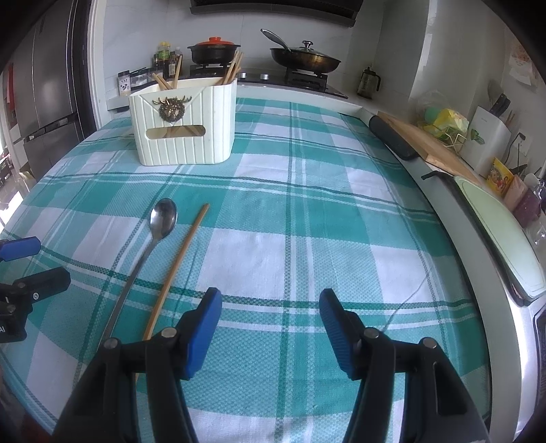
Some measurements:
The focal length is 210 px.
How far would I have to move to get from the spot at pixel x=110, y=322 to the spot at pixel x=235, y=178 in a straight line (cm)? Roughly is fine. Around 24cm
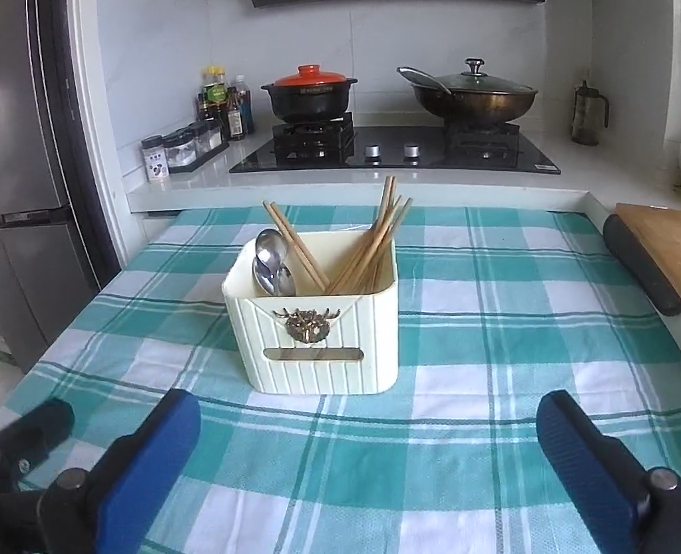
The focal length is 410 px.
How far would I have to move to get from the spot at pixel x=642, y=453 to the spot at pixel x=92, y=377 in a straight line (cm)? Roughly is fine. Around 64cm
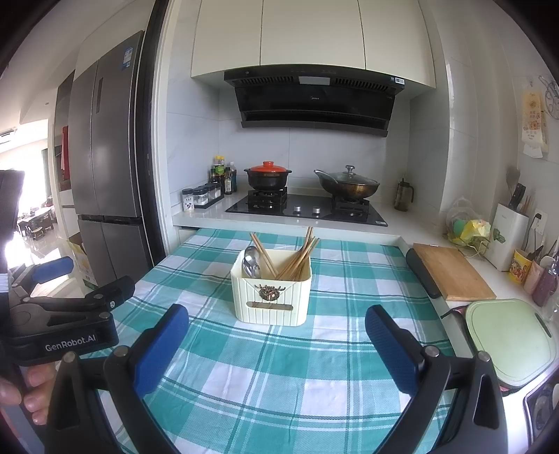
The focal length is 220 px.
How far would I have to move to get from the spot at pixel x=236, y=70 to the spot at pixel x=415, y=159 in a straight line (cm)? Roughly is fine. Around 112cm
